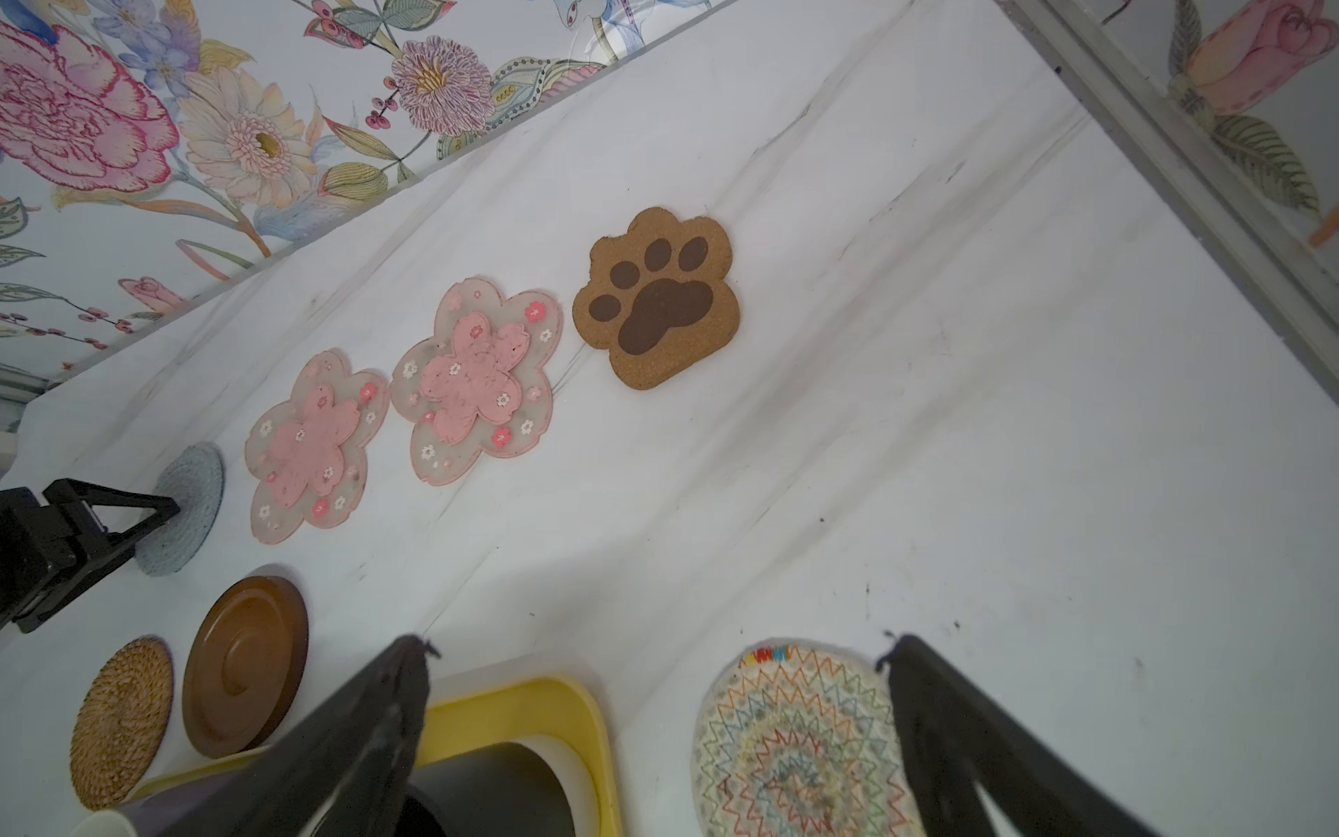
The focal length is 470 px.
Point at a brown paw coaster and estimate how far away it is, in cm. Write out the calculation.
Pixel: (657, 306)
Edges: (584, 339), (731, 248)
Size in pixels = sqrt((731 - 584)^2 + (339 - 248)^2) = 173 px
Actual size ≈ 11.4 cm
Depth = focal length * actual size / size in pixels = 470 * 11.4 / 173 = 31.0 cm
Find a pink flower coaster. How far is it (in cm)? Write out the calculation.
Pixel: (471, 390)
Edges: (462, 474), (484, 279)
Size in pixels = sqrt((484 - 462)^2 + (474 - 279)^2) = 196 px
Actual size ≈ 14.6 cm
Depth = focal length * actual size / size in pixels = 470 * 14.6 / 196 = 35.0 cm
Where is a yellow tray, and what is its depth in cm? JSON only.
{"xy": [537, 707], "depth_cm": 25.5}
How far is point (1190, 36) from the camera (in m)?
0.27
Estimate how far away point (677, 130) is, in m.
0.36
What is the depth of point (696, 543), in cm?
26.1
